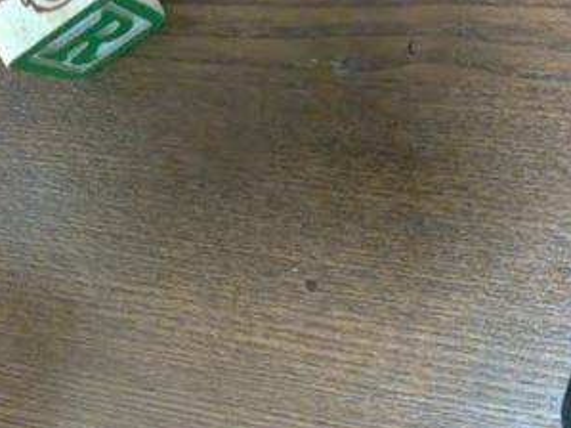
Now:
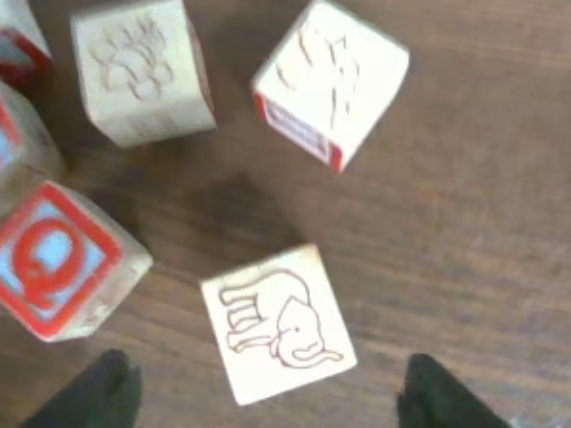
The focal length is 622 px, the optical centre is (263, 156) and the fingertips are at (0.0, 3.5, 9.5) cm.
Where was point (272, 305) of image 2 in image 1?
out of view
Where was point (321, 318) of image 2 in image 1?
out of view
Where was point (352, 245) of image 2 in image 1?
out of view
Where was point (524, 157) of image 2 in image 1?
out of view
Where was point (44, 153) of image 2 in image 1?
out of view
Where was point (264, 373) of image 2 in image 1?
[21, 25]
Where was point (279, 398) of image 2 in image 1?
[84, 84]
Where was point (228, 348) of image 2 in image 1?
out of view
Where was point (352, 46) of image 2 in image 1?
out of view
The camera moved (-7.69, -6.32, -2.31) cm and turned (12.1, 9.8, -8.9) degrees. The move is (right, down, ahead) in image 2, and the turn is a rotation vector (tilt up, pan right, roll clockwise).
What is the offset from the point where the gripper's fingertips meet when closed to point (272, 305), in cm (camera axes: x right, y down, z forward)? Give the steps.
Match in image 1: out of view, so can't triangulate
Estimated depth ≈ 15.4 cm
Right of the camera = (x - centre x) * depth / focal length = (272 - 263) * 15.4 / 622 = 0.2 cm
Down from the camera = (y - centre y) * depth / focal length = (305 - 156) * 15.4 / 622 = 3.7 cm
From the fingertips = (right, down, depth) - fingertips = (0.2, 3.7, 15.4) - (0.0, 3.5, 9.5) = (0.2, 0.2, 5.9) cm
Between the fingers? no
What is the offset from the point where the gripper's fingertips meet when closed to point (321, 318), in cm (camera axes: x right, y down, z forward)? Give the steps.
Match in image 1: out of view, so can't triangulate
Estimated depth ≈ 15.2 cm
Right of the camera = (x - centre x) * depth / focal length = (321 - 263) * 15.2 / 622 = 1.4 cm
Down from the camera = (y - centre y) * depth / focal length = (318 - 156) * 15.2 / 622 = 4.0 cm
From the fingertips = (right, down, depth) - fingertips = (1.4, 4.0, 15.2) - (0.0, 3.5, 9.5) = (1.4, 0.5, 5.7) cm
Between the fingers? no
